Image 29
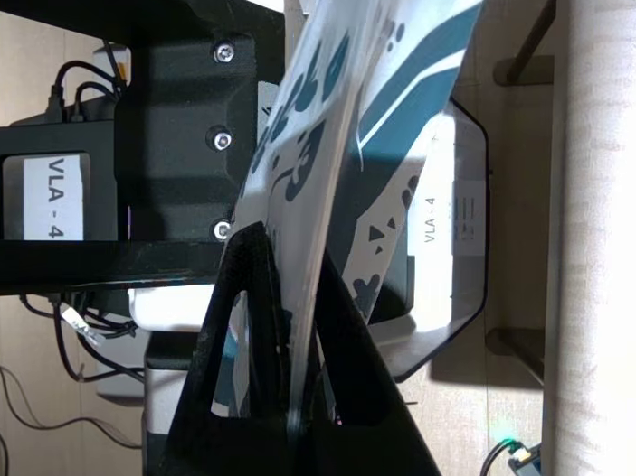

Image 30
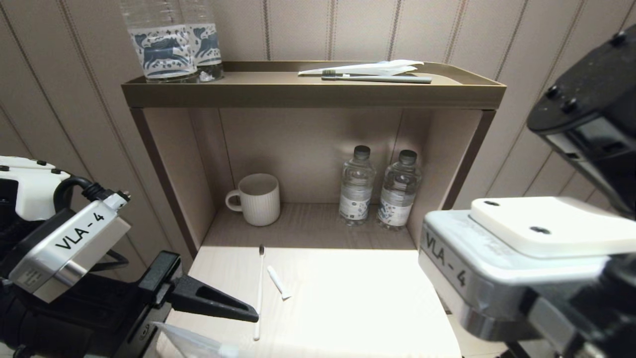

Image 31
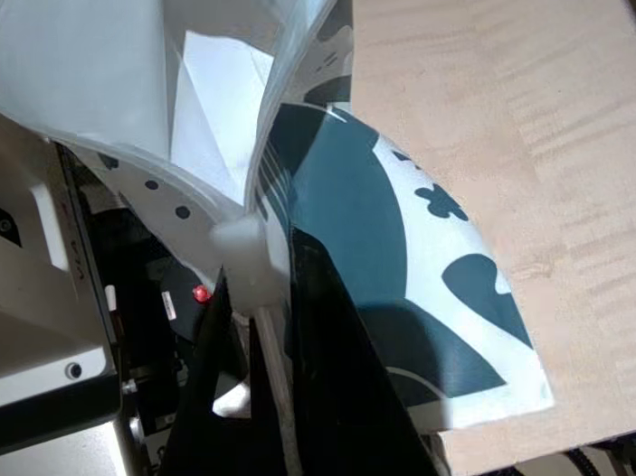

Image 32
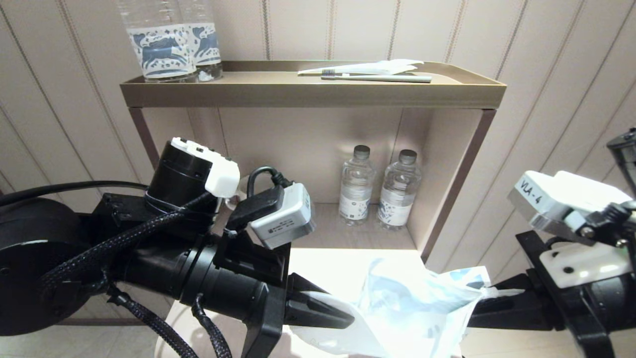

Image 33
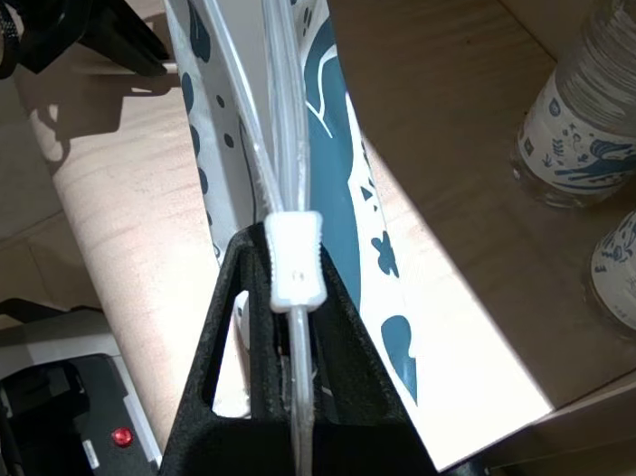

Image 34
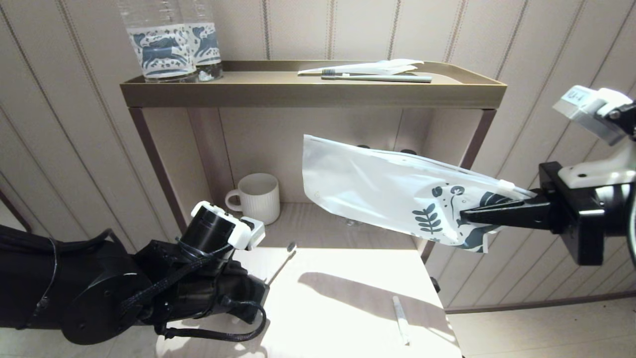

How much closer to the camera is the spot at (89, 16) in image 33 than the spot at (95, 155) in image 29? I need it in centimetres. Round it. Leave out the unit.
7
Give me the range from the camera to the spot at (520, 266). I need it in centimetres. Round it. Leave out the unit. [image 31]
31
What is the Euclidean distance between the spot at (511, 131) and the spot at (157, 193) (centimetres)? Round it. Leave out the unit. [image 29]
98
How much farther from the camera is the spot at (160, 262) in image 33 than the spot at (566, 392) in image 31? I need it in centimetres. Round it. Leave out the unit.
7
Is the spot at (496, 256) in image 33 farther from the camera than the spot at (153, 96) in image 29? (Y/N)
Y
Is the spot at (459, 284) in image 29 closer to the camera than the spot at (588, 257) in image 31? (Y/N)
N
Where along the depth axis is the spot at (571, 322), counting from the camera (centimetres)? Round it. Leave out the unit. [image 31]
30
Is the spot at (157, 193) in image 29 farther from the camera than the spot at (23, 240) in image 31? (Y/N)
N
